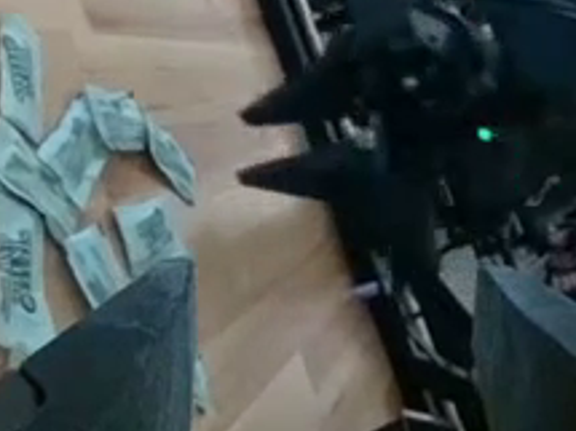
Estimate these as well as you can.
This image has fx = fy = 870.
* **farther object (the surface at (253, 317) | the surface at (304, 6)):** The surface at (304, 6).
* **farther object (the surface at (156, 108) | the surface at (154, 354)):** The surface at (156, 108).
* **farther object (the surface at (459, 103) | the surface at (87, 365)):** The surface at (459, 103).
* **est. distance the surface at (156, 108) to the surface at (304, 6):** 39cm.
* **depth at the surface at (250, 210):** 60cm.
* **3D dist the surface at (154, 354) to the surface at (250, 210):** 51cm.
